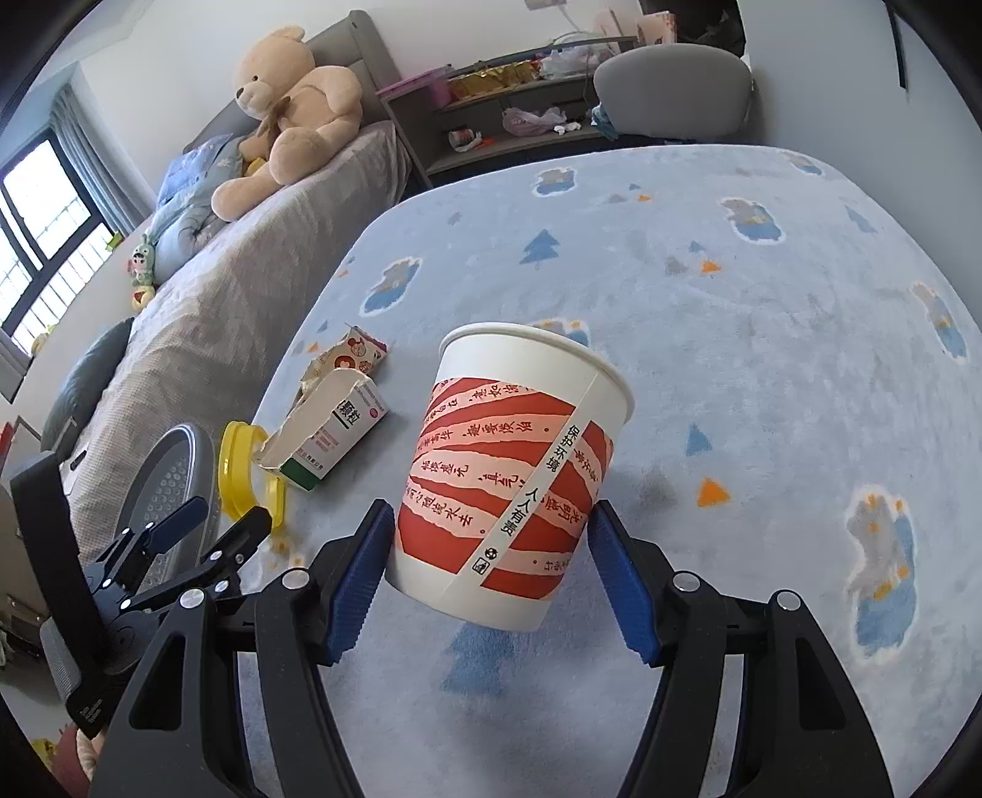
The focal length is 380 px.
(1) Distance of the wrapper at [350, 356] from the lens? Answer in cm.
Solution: 25.6 cm from the camera.
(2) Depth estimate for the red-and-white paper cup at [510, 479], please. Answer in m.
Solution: Roughly 0.095 m.
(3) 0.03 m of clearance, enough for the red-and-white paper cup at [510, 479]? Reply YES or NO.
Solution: NO.
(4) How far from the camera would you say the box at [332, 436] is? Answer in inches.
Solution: It's 8.4 in away.
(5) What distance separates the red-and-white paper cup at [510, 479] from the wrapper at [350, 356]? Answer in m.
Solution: About 0.200 m.
